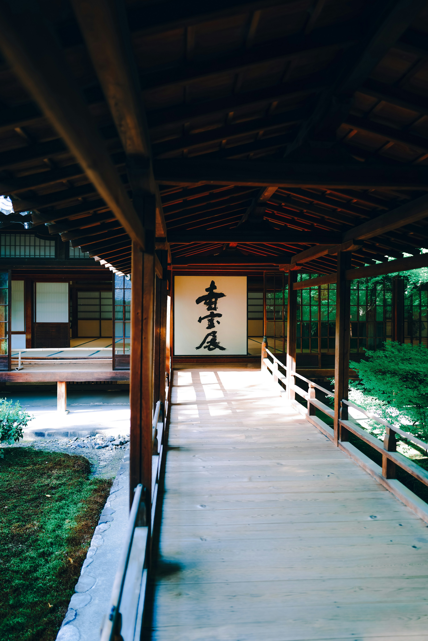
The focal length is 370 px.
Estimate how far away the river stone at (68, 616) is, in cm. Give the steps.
Edges: (70, 608), (62, 627)
Actual size ≈ 19.0 cm
Size in the image = √((70 - 62)² + (627 - 608)²) = 21 px
Depth = focal length · actual size / size in the image = 370 · 19.0 / 21 = 334.8 cm
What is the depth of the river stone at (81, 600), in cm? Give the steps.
Edges: (70, 600), (91, 600)
Actual size ≈ 20.5 cm
Size in the image = 91 - 70 = 21 px
Depth = focal length · actual size / size in the image = 370 · 20.5 / 21 = 361.2 cm
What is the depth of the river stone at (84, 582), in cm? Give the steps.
Edges: (75, 590), (95, 579)
Actual size ≈ 24.9 cm
Size in the image = √((95 - 75)² + (590 - 579)²) = 23 px
Depth = focal length · actual size / size in the image = 370 · 24.9 / 23 = 400.6 cm
